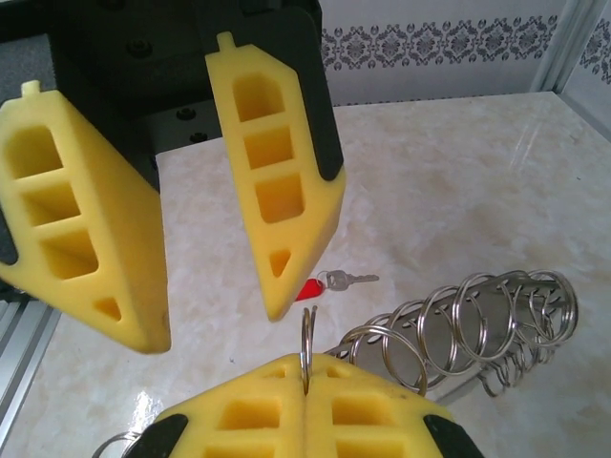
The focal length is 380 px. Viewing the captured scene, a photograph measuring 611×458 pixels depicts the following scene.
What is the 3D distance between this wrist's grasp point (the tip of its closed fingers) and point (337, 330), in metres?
0.265

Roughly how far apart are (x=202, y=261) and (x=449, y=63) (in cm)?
55.4

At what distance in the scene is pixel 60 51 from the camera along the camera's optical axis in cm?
9.0

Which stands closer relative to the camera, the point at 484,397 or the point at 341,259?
the point at 484,397

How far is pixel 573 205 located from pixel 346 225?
27.9 cm

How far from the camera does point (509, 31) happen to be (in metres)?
0.629

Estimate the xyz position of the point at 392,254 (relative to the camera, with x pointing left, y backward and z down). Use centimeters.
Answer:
(-9.5, -41.1, 2.3)

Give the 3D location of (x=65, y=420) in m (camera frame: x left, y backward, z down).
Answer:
(0.197, -0.304, 0.154)

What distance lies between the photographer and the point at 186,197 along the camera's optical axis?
0.488 metres

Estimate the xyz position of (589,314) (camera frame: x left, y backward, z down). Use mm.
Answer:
(-268, -351, 77)

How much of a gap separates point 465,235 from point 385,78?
0.376 m

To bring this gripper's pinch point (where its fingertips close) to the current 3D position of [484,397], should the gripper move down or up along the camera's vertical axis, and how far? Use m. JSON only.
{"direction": "down", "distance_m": 0.099}

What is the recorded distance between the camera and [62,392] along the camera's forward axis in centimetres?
32.0

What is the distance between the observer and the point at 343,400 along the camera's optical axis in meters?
0.070

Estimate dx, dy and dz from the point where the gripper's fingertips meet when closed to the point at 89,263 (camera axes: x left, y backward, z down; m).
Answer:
(0.055, 0.000, -0.028)

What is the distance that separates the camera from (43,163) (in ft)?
0.285

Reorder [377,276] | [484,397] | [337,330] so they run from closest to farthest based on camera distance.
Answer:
[484,397] < [337,330] < [377,276]

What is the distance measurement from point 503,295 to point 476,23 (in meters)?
0.590

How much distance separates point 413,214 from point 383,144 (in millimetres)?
150

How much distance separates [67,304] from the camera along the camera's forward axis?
82mm

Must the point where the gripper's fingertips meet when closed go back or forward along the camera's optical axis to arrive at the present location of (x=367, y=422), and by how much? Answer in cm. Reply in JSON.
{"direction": "back", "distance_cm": 2.1}

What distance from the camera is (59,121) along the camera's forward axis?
0.265 feet

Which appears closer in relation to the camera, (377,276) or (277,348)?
(277,348)

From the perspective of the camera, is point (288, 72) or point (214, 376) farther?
point (214, 376)

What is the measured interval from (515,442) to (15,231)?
13.30 inches

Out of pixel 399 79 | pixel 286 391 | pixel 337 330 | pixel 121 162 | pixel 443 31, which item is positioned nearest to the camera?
pixel 286 391

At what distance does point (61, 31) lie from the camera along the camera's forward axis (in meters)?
0.089
